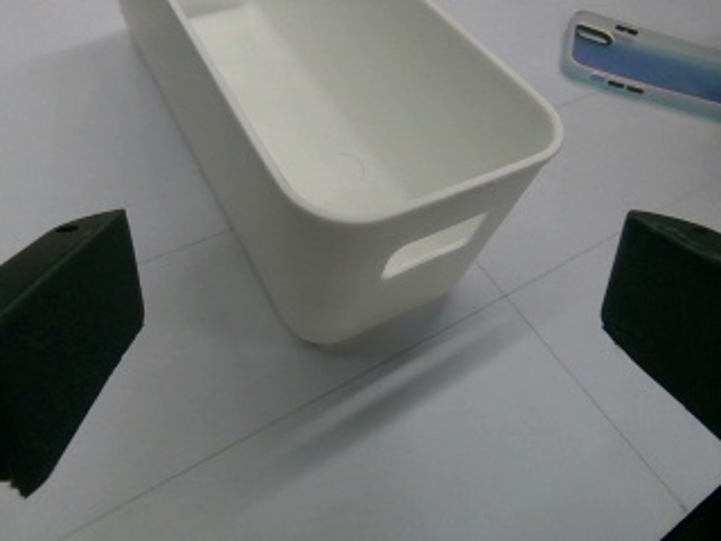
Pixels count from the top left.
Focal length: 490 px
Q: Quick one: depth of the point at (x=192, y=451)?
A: 17.9 cm
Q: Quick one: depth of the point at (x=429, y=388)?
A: 20.5 cm
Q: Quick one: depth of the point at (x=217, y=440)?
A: 18.2 cm
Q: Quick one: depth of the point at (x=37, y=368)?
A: 6.4 cm
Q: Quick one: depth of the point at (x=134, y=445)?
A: 17.7 cm
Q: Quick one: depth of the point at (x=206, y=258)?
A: 22.5 cm
